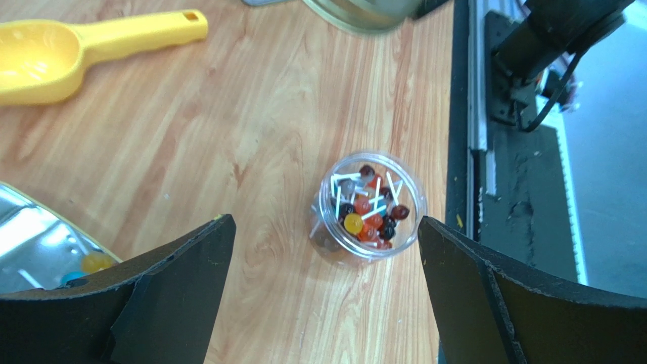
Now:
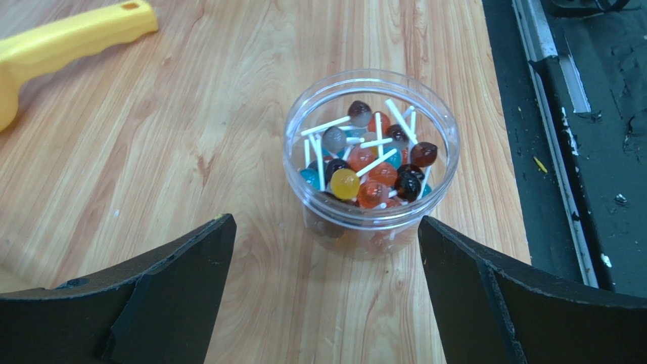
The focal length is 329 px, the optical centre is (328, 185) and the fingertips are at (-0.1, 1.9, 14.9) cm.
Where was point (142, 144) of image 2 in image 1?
[189, 142]
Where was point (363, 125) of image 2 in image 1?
[366, 181]
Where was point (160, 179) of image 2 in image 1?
[203, 176]
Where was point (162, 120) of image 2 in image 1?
[205, 125]
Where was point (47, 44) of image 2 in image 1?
[126, 38]
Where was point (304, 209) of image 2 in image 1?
[316, 226]
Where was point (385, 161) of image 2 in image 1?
[377, 213]
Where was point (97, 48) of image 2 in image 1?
[156, 45]
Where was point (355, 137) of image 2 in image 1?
[360, 187]
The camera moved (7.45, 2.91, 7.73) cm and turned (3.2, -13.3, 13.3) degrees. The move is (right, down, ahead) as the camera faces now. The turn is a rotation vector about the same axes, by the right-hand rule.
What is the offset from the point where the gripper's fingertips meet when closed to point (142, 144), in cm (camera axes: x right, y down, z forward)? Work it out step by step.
Same point in image 1: (189, 142)
Lens distortion: small
With the camera's turn undone = (189, 142) rotated by (-3.2, 13.3, -13.3) degrees = (268, 185)
Shift in x = 268 - 142 = 126 px
Pixels from centre = 268 - 328 = -60 px
Depth = (focal length * move right - pixels from centre * move ahead) / shift = (329 * 7.45 - (-60) * 7.73) / 126 = (2451.05 - (-463.8)) / 126 = 2914.85 / 126 = 23.1 cm
Right of the camera = (x - centre x) * depth / focal length = (142 - 328) * 23.1 / 329 = -13.1 cm
Down from the camera = (y - centre y) * depth / focal length = (144 - 185) * 23.1 / 329 = -2.9 cm
Offset = (right, down, depth) - fingertips = (-13.1, -2.9, 23.1) - (-0.1, 1.9, 14.9) = (-13.0, -4.8, 8.2) cm
Between the fingers? no
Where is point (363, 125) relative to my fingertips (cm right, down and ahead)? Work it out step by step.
Same point in image 1: (366, 181)
Lens distortion: small
With the camera's turn undone = (366, 181) rotated by (-3.2, 13.3, -13.3) degrees = (446, 181)
Shift in x = 446 - 363 = 83 px
Pixels from centre = 446 - 328 = 118 px
Depth = (focal length * move right - pixels from centre * move ahead) / shift = (329 * 7.45 - 118 * 7.73) / 83 = (2451.05 - 912.14) / 83 = 1538.91 / 83 = 18.5 cm
Right of the camera = (x - centre x) * depth / focal length = (363 - 328) * 18.5 / 329 = 2.0 cm
Down from the camera = (y - centre y) * depth / focal length = (125 - 185) * 18.5 / 329 = -3.4 cm
Offset = (right, down, depth) - fingertips = (2.0, -3.4, 18.5) - (-0.1, 1.9, 14.9) = (2.1, -5.3, 3.6) cm
Between the fingers? no
